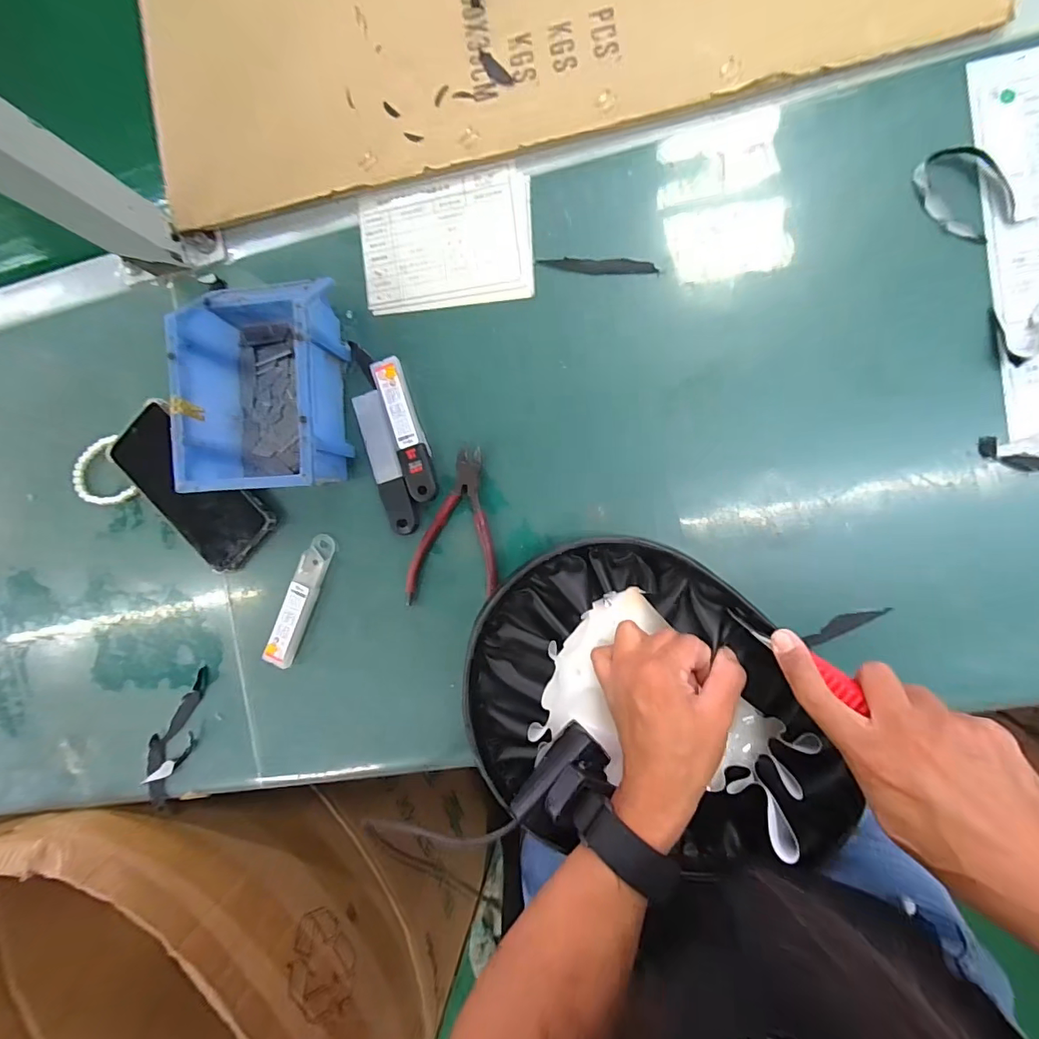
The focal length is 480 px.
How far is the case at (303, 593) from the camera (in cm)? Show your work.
Opposite edges: (326, 534), (274, 666)
Real span across the line of sight: about 12.9 cm
Span in the image = sqrt((326 - 274)^2 + (666 - 534)^2) = 142 px
Depth = focal length * real span / span in the image = 480 * 12.9 / 142 = 43.6 cm
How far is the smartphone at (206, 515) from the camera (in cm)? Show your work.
Opposite edges: (129, 424), (256, 550)
Real span across the line of sight: about 16.5 cm
Span in the image = sqrt((256 - 129)^2 + (550 - 424)^2) = 179 px
Depth = focal length * real span / span in the image = 480 * 16.5 / 179 = 44.2 cm
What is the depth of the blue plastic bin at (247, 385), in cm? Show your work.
Opposite edges: (260, 287), (260, 489)
Real span across the line of sight: about 16.8 cm
Span in the image = 489 - 287 = 202 px
Depth = focal length * real span / span in the image = 480 * 16.8 / 202 = 39.9 cm
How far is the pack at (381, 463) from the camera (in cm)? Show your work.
Opposite edges: (362, 394), (408, 534)
Real span across the line of sight: about 13.0 cm
Span in the image = sqrt((408 - 362)^2 + (534 - 394)^2) = 147 px
Depth = focal length * real span / span in the image = 480 * 13.0 / 147 = 42.4 cm
